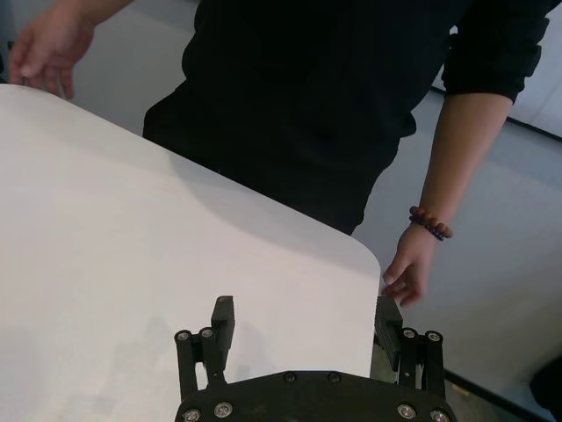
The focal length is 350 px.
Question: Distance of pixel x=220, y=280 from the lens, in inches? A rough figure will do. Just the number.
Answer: 13

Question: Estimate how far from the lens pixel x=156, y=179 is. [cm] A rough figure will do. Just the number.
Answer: 43

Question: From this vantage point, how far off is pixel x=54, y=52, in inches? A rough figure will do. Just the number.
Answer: 20

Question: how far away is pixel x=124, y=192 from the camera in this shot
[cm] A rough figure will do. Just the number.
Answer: 38

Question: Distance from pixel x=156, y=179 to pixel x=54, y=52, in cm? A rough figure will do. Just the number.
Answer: 27

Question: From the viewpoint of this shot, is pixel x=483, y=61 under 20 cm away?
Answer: No

